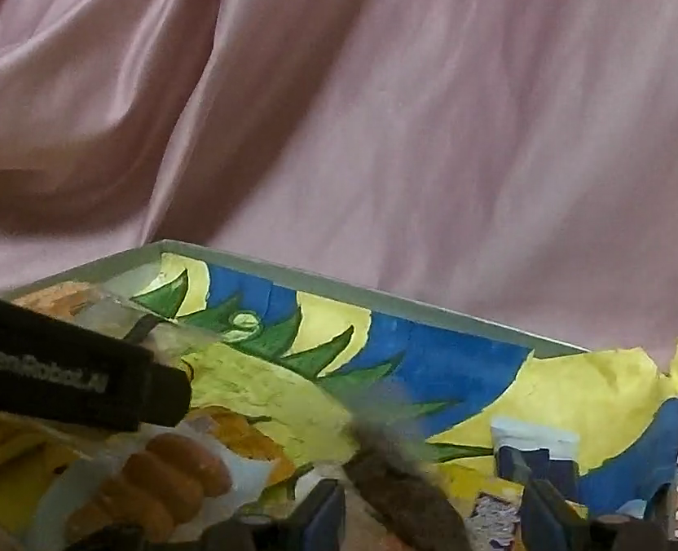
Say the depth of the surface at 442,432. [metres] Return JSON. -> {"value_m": 0.279}
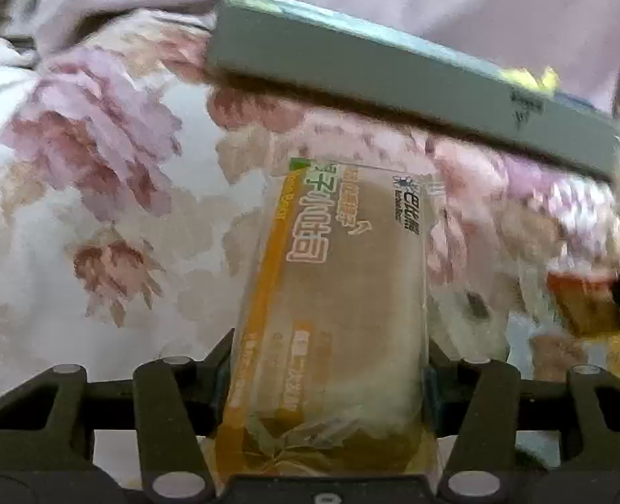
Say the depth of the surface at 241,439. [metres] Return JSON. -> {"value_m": 0.100}
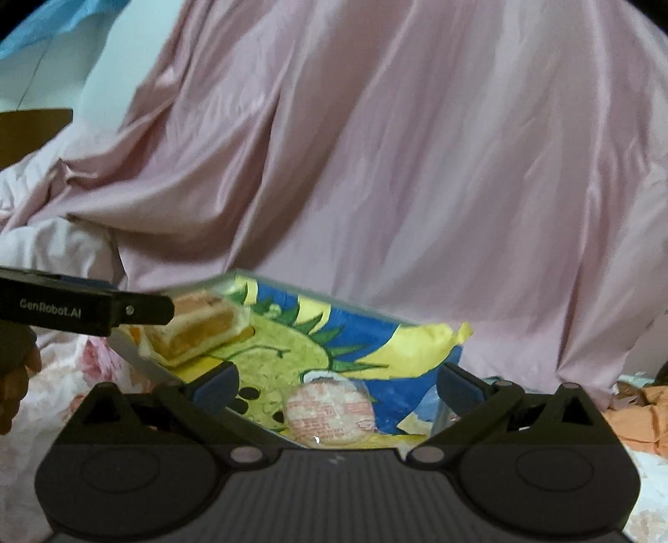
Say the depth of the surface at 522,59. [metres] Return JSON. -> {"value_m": 0.287}
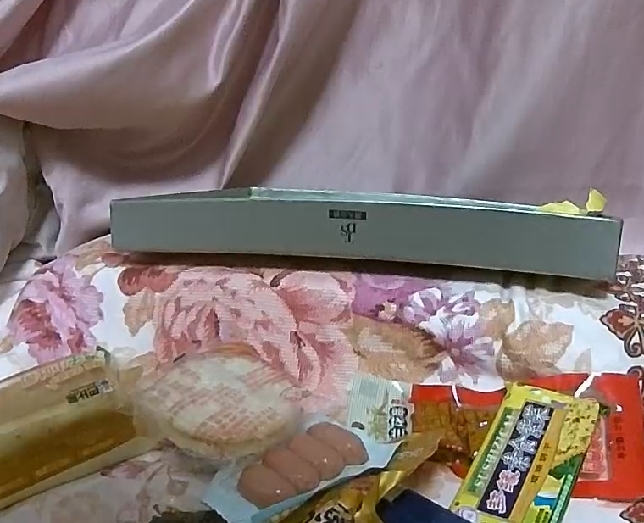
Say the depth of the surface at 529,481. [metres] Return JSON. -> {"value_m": 0.266}
